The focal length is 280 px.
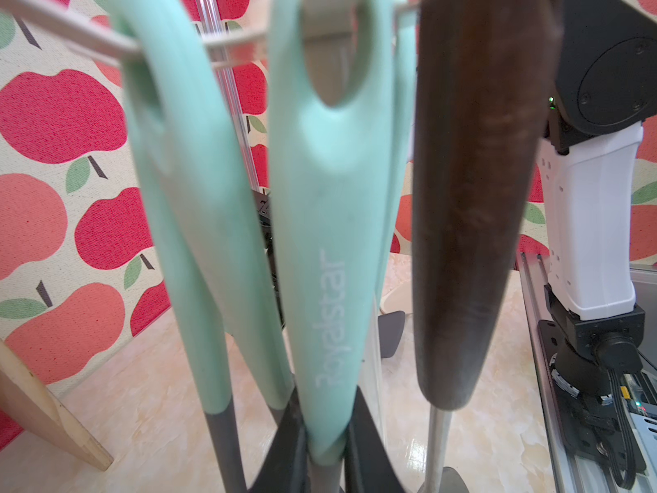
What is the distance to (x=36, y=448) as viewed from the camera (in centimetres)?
40.0

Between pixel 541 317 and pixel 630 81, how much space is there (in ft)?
1.392

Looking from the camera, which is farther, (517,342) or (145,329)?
(145,329)

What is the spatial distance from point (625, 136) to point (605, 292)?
0.142m

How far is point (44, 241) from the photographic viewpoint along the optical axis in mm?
449

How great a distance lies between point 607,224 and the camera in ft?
0.773

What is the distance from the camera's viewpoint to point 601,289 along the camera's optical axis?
10.46 inches

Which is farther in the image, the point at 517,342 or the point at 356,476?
the point at 517,342

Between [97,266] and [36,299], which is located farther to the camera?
[97,266]

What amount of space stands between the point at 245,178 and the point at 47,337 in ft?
2.057

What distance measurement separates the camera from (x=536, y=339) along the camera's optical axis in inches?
17.80

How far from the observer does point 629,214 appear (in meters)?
0.230

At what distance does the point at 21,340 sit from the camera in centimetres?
43.4

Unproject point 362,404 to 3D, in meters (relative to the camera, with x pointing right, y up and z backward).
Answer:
(0.009, -0.040, -0.076)

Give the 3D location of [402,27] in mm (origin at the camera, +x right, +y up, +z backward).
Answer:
(15, 41, -54)

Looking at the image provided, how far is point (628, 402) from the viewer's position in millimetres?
355

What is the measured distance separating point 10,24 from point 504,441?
0.868m
